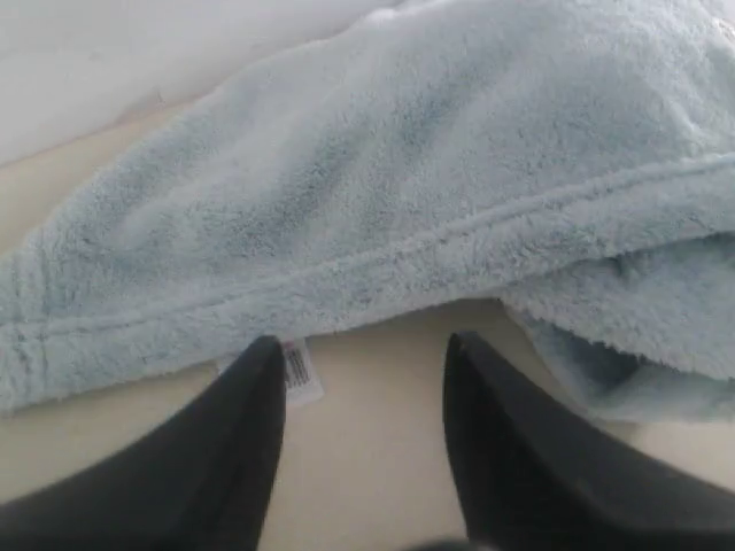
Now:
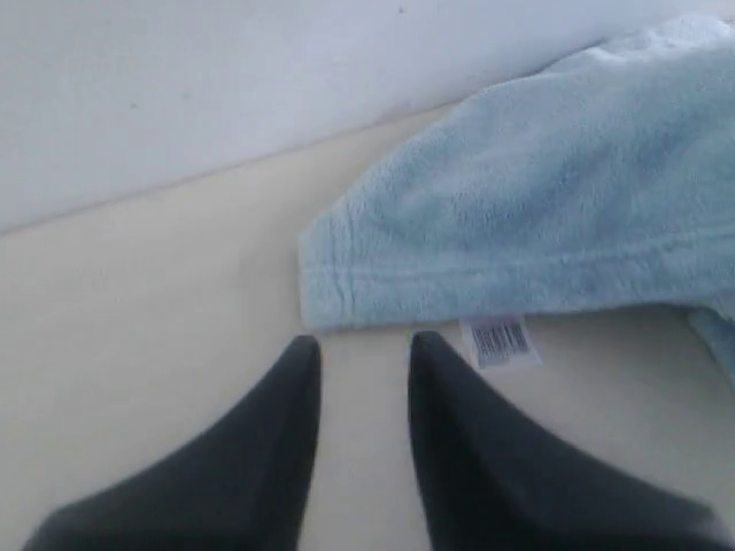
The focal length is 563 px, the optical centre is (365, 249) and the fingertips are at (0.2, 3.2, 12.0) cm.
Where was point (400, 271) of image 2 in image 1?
[120, 315]
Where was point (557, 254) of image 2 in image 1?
[325, 262]
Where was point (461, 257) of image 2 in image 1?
[206, 283]
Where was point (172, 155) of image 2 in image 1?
out of view
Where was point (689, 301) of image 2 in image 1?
[483, 297]
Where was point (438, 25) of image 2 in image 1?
out of view
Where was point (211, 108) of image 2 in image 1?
out of view
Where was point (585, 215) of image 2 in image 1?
[351, 210]
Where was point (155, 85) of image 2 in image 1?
out of view
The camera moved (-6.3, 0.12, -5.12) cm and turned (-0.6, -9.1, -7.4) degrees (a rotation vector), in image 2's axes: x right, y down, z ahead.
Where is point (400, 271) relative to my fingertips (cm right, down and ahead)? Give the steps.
Same point in image 1: (120, 315)
Lens distortion: small
With the camera's turn undone = (120, 315) rotated by (0.6, 9.1, 7.4) degrees = (215, 281)
Parallax in x = 215 - 400 = -185 px
Pixels from centre = 215 - 365 = -150 px
Depth = (focal length × move right - pixels from centre × move ahead) / parallax = (563 × (-6.3) - (-150) × (-5.12)) / (-185) = (-3546.9 - 768) / (-185) = -4314.9 / (-185) = 23.3 cm
Right of the camera = (x - centre x) × depth / focal length = (400 - 365) × 23.3 / 563 = 1.4 cm
Down from the camera = (y - centre y) × depth / focal length = (271 - 249) × 23.3 / 563 = 0.9 cm
Offset = (right, down, depth) - fingertips = (1.4, 0.9, 23.3) - (0.2, 3.2, 12.0) = (1.2, -2.3, 11.3) cm
If I closed now, would that point be between the fingertips? no
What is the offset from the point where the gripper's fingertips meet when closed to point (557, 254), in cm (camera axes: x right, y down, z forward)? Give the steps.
Same point in image 1: (325, 262)
Lens distortion: small
With the camera's turn undone = (325, 262) rotated by (0.6, 9.1, 7.4) degrees = (413, 257)
Parallax in x = 413 - 557 = -144 px
Pixels from centre = 413 - 365 = 48 px
Depth = (focal length × move right - pixels from centre × move ahead) / parallax = (563 × (-6.3) - 48 × (-5.12)) / (-144) = (-3546.9 - (-245.76)) / (-144) = -3301.14 / (-144) = 22.9 cm
Right of the camera = (x - centre x) × depth / focal length = (557 - 365) × 22.9 / 563 = 7.8 cm
Down from the camera = (y - centre y) × depth / focal length = (254 - 249) × 22.9 / 563 = 0.2 cm
Offset = (right, down, depth) - fingertips = (7.8, 0.2, 22.9) - (0.2, 3.2, 12.0) = (7.6, -3.0, 10.9) cm
If I closed now, would that point be between the fingertips? no
